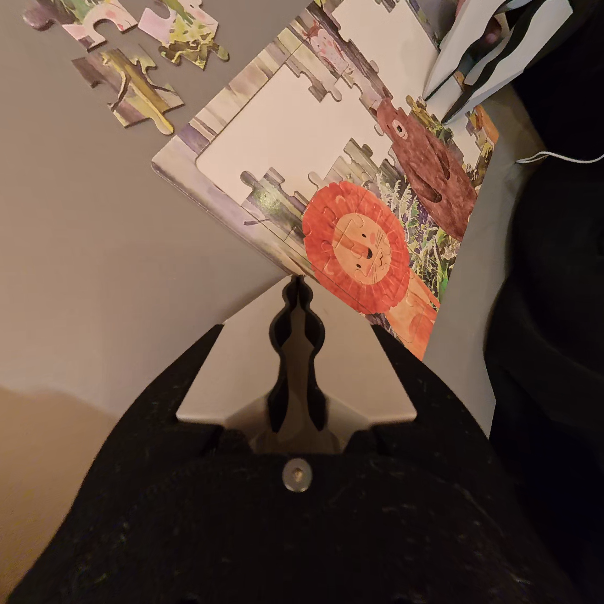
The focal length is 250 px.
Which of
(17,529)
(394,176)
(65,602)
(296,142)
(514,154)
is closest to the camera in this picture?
(65,602)

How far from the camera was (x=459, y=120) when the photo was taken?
0.258 metres

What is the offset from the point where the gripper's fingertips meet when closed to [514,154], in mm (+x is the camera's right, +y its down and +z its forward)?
(260, -166, 157)

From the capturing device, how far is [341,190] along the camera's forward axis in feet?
0.586

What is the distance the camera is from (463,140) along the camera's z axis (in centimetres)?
25.8

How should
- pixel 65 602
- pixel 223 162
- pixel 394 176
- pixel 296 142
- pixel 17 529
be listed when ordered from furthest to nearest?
pixel 394 176 → pixel 296 142 → pixel 223 162 → pixel 17 529 → pixel 65 602

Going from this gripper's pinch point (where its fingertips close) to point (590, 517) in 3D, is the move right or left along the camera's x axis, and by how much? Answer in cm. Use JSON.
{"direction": "right", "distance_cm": 20.8}

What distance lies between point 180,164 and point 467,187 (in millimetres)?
264

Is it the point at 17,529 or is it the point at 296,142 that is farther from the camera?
the point at 296,142

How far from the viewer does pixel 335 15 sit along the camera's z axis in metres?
0.190

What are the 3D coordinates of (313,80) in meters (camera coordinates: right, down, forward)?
(0.008, -0.153, 0.175)

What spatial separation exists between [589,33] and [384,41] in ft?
0.763

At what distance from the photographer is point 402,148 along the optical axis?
21.3 centimetres

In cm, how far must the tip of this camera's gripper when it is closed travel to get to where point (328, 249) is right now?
3.2

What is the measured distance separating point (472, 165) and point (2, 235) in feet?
1.165

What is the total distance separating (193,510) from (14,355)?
0.344 ft

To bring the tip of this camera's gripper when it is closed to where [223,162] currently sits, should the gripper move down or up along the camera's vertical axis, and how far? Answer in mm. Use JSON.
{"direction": "up", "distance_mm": 63}

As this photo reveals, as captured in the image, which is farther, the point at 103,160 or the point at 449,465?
the point at 103,160

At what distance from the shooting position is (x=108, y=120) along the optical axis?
0.385 ft

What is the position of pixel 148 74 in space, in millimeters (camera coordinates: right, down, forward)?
(-78, -115, 128)

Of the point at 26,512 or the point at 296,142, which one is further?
the point at 296,142

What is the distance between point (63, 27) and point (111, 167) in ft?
0.205

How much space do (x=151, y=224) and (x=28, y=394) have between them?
0.084 meters

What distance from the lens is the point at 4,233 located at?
0.322 ft

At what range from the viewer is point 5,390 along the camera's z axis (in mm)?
95

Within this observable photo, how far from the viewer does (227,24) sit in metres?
0.149

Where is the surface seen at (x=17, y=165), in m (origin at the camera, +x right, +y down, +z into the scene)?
(-0.114, -0.055, 0.102)
